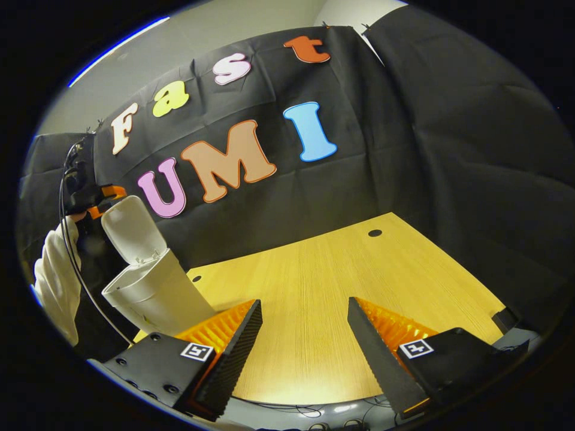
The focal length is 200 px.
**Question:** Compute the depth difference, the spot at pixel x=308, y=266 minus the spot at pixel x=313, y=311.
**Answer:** 22.2 cm

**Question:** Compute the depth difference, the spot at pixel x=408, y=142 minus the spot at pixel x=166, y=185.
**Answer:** -11.3 cm

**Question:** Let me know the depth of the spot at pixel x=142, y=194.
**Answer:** 81.7 cm

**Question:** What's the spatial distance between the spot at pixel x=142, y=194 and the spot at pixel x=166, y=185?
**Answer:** 15.9 cm

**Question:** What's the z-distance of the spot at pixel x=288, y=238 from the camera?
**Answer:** 90.7 cm

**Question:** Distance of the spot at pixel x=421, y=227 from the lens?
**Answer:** 84.6 cm

